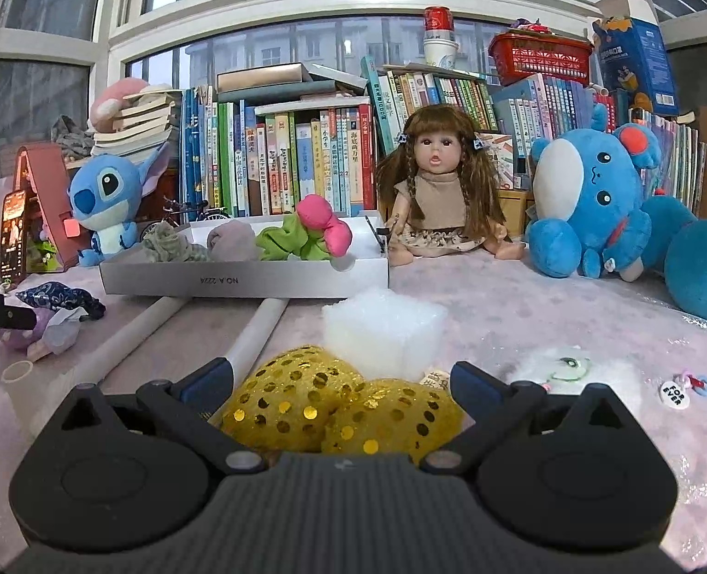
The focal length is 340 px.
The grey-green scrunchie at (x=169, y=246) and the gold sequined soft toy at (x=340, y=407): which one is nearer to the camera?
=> The gold sequined soft toy
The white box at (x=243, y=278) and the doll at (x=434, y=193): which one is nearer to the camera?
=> The white box
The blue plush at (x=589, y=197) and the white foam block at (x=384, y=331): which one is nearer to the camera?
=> The white foam block
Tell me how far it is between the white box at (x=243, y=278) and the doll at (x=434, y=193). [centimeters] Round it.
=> About 30 cm
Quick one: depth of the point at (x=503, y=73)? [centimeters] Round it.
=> About 55 cm
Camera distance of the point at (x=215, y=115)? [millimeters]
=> About 520 mm
